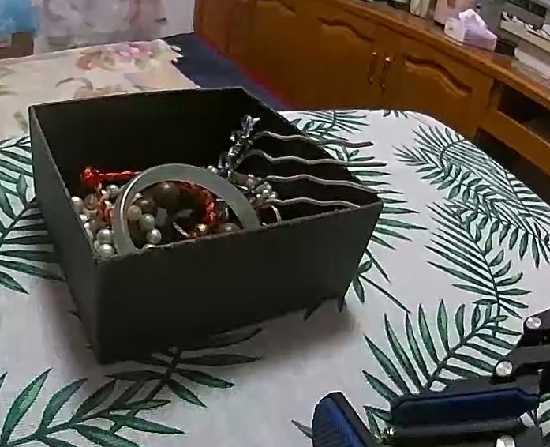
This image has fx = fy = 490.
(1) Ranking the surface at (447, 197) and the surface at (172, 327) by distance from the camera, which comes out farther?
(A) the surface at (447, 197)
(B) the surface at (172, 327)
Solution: A
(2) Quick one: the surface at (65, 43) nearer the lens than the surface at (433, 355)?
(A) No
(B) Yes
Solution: A
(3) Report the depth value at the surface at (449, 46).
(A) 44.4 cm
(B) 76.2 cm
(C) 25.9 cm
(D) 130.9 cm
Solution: D
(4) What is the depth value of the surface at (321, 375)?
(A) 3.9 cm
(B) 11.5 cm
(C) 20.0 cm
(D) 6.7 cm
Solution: C
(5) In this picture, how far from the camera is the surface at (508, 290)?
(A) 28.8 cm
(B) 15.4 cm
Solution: A
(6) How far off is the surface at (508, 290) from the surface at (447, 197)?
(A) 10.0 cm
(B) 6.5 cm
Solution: A
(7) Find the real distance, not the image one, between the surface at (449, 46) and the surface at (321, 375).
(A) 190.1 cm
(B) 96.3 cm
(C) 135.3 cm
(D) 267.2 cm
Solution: C
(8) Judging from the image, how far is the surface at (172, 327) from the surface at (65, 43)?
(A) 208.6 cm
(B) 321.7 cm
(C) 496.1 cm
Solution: A
